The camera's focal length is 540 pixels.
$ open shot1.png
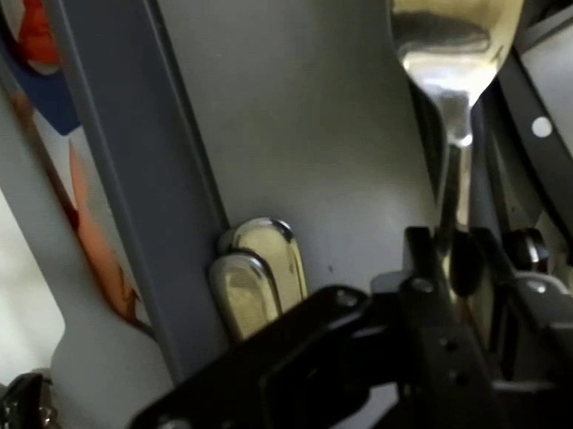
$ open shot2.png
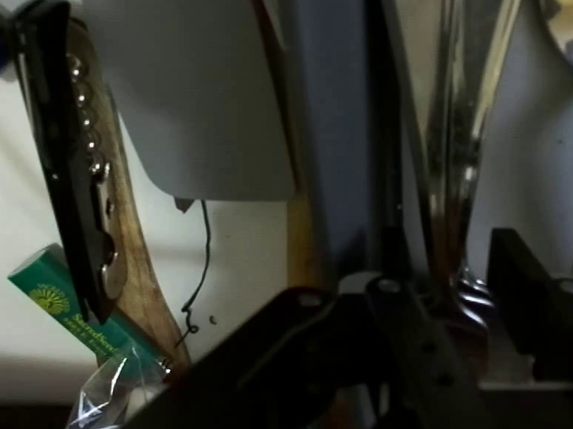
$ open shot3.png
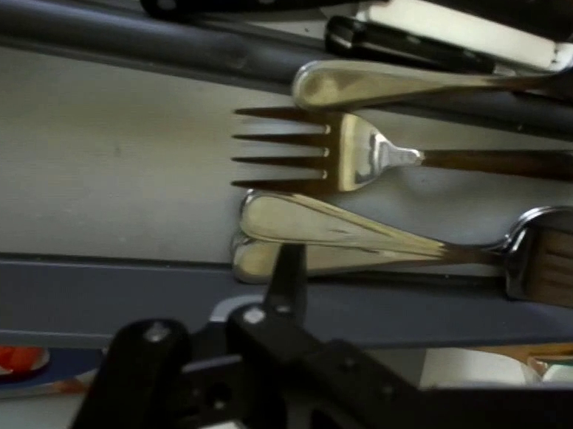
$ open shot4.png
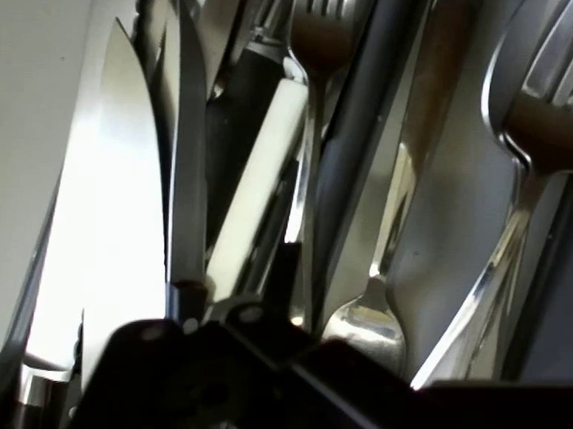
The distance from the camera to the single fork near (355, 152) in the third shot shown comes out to 26cm.
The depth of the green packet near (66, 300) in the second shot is 24cm.
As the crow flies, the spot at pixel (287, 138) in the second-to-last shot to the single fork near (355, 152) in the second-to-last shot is 3cm.
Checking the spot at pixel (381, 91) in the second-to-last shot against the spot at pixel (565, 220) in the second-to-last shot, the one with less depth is the spot at pixel (381, 91) in the second-to-last shot.
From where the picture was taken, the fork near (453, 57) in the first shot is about 15cm away.
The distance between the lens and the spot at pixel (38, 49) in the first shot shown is 22cm.
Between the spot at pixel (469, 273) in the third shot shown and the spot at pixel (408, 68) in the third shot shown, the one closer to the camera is the spot at pixel (408, 68) in the third shot shown.
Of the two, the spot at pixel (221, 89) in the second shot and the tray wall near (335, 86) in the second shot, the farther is the spot at pixel (221, 89) in the second shot.
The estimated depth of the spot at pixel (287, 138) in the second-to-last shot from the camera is 25cm.
